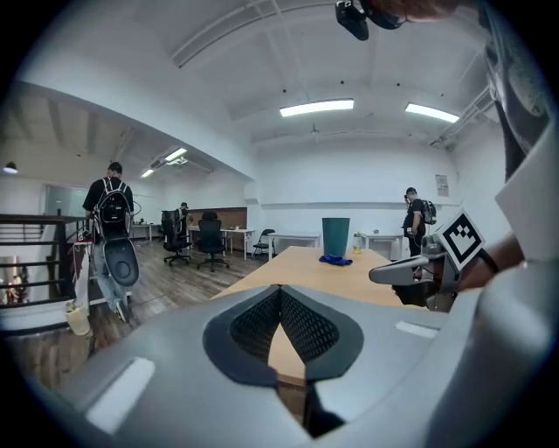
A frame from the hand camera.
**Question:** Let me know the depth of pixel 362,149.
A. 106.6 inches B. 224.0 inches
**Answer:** A. 106.6 inches

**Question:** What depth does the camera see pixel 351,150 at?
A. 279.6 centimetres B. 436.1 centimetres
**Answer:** A. 279.6 centimetres

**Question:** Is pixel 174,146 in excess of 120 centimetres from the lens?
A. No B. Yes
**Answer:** B. Yes

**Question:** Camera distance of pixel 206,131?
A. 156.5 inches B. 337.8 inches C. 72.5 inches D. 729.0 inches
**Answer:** C. 72.5 inches

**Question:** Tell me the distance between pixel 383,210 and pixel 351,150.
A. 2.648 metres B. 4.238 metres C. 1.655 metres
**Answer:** C. 1.655 metres

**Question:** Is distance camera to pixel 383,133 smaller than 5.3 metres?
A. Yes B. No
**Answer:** A. Yes

